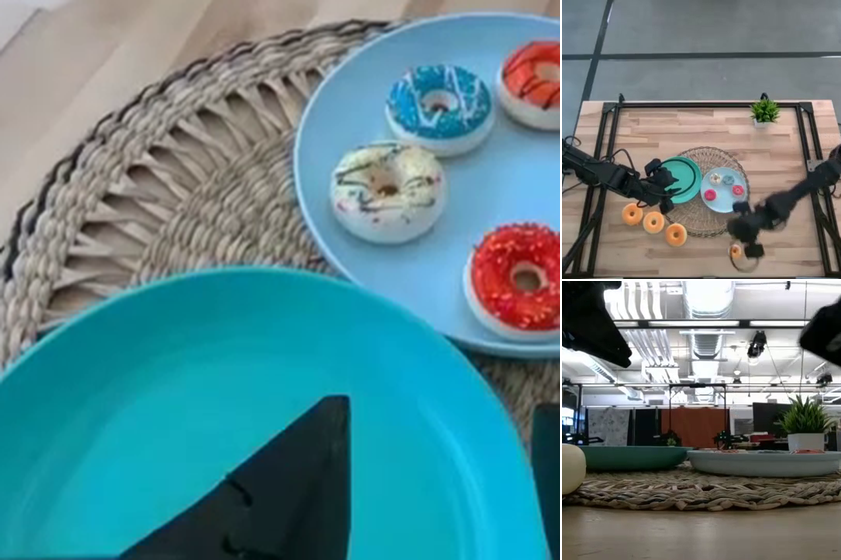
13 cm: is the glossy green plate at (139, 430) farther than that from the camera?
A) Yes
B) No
A
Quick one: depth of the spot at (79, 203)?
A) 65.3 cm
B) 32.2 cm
B
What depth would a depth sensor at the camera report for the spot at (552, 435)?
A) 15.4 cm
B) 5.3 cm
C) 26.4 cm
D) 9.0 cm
D
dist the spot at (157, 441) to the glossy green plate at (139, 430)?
0.8 cm
